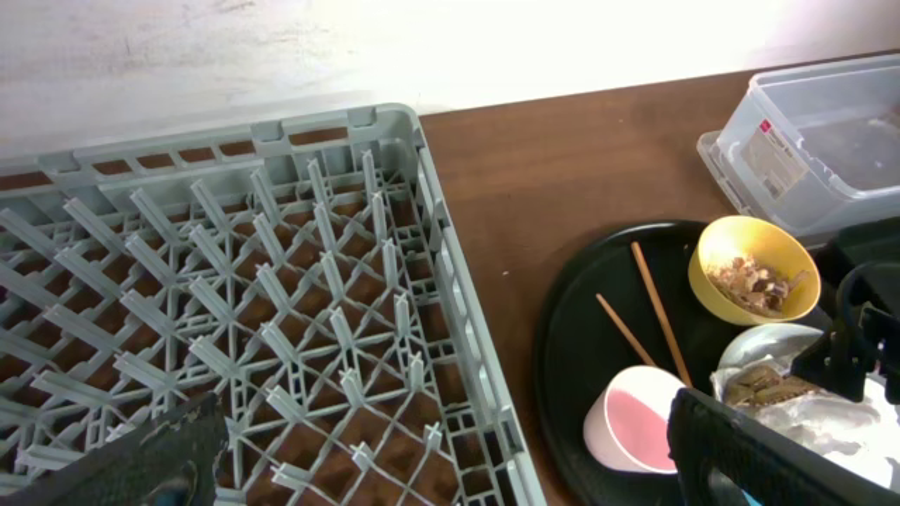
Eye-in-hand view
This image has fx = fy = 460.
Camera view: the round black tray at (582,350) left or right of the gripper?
Right

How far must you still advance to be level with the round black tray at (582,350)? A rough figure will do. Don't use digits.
Twenty-nine centimetres

